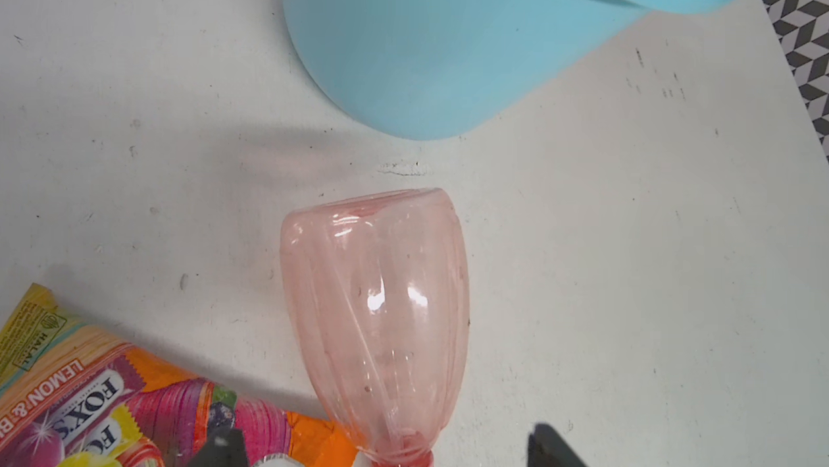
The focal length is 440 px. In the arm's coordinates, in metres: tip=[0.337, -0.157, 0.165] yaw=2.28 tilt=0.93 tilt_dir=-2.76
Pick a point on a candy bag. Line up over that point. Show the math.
Candy bag: at (81, 425)
Spot straight below the gripper: (244, 402)
Gap right in the picture ≈ -0.065 m
Gap up in the picture ≈ -0.006 m
Picture right, in the arm's axes = (cos(yaw), sin(yaw)) = (cos(2.28), sin(2.28)) = (-0.651, 0.759)
Picture up, in the arm's axes = (-sin(yaw), cos(yaw)) = (-0.759, -0.651)
Move = gap right * picture right + gap up * picture up = -0.065 * (-0.651, 0.759) + (-0.006) * (-0.759, -0.651) = (0.047, -0.045) m
Goal = tip + move = (0.337, -0.157) + (0.047, -0.045) = (0.384, -0.202) m
Length of the move = sqrt(0.047^2 + (-0.045)^2) = 0.065 m
Lined up already (within 0.02 m)? 0.065 >= 0.02, so no
